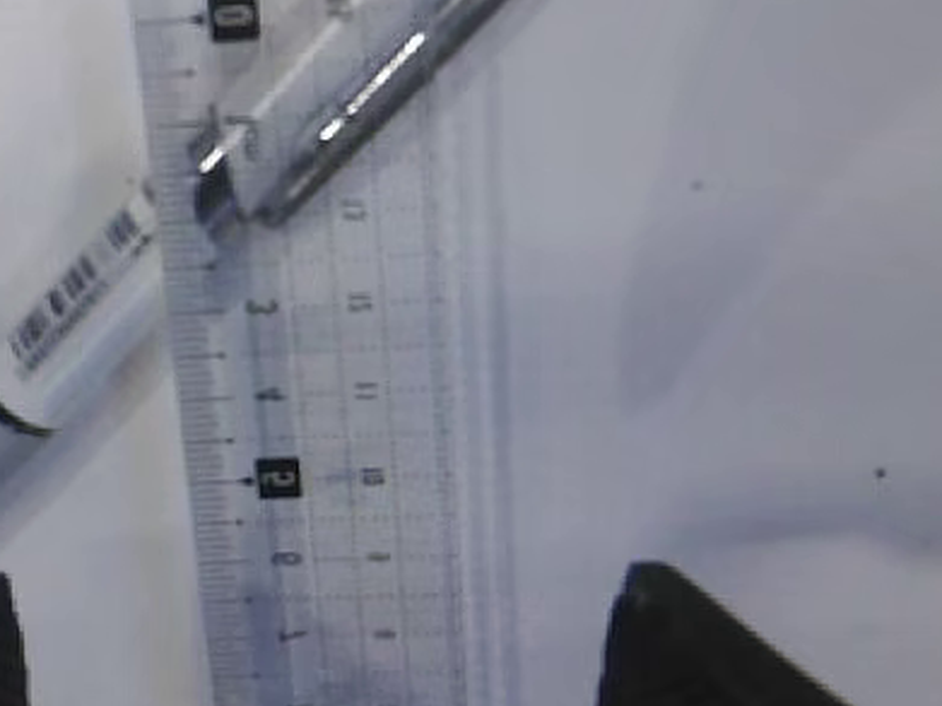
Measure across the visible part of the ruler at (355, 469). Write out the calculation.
Real size ≈ 3.3 cm
Edges: (191, 488), (464, 457)
Size in the image = √((464 − 191)² + (488 − 457)²) = 275 px
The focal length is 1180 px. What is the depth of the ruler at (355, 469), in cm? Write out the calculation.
Depth = focal length × real size / size in the image = 1180 × 3.3 / 275 = 14.2 cm
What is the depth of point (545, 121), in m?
0.131
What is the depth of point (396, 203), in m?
0.129
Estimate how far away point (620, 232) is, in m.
0.134
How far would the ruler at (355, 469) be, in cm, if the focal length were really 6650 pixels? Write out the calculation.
Depth = focal length × real size / size in the image = 6650 × 3.3 / 275 = 79.8 cm
